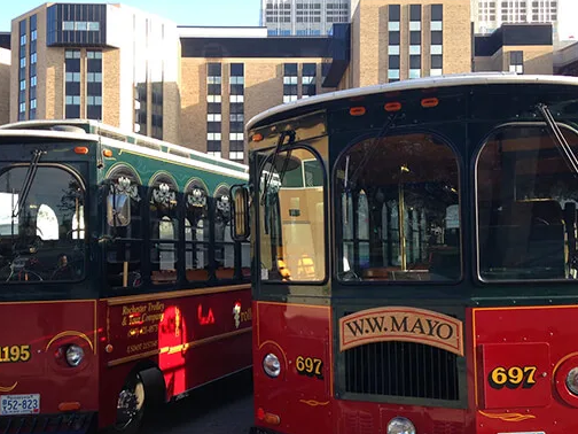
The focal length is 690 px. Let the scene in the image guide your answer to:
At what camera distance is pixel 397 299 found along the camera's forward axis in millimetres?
4511

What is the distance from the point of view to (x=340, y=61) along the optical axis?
75.4 meters

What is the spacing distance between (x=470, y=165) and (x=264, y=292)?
5.94 feet

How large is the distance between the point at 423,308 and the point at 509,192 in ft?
2.98

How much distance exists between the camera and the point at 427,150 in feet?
15.0

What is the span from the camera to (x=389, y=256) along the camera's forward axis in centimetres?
461

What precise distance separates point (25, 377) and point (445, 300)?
11.9 ft

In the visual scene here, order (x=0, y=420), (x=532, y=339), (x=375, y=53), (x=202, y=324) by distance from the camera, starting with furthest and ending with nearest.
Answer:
1. (x=375, y=53)
2. (x=202, y=324)
3. (x=0, y=420)
4. (x=532, y=339)

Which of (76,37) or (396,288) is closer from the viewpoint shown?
(396,288)

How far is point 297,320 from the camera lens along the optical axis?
4.95 m

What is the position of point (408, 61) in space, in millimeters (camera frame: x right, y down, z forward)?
(12041, -15653, 70717)

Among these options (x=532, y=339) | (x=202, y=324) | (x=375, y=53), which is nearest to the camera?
(x=532, y=339)

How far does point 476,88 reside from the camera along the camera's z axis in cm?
447

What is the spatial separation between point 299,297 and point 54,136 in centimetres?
271

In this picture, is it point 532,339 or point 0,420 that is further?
point 0,420

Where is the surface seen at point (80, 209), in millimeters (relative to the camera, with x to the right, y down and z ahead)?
(-1858, -67, 6030)

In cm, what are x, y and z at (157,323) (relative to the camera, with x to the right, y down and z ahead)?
(-136, 110, 702)

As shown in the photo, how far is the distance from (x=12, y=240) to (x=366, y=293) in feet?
10.6

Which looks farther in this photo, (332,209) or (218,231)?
(218,231)

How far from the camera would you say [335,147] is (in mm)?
4775

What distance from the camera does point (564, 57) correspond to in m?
74.9

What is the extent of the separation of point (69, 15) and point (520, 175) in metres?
75.2

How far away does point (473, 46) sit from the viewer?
7996cm
